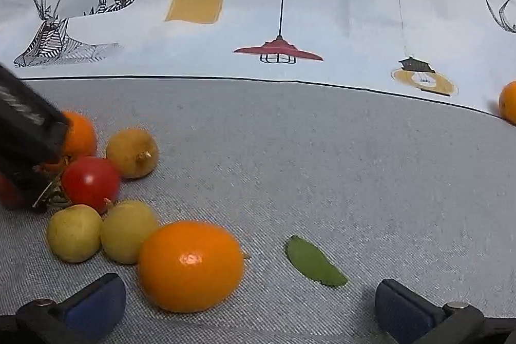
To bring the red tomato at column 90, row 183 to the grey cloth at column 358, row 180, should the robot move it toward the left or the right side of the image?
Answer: right
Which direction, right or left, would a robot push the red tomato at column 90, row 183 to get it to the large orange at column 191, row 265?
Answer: right
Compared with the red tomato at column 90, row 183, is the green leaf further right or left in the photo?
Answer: right
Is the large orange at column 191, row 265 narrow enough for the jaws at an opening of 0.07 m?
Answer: yes
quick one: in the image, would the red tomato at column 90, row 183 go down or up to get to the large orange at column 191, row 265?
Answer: down
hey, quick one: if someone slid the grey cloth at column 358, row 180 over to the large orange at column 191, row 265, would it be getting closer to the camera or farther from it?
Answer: closer
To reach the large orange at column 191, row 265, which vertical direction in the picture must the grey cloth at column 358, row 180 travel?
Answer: down
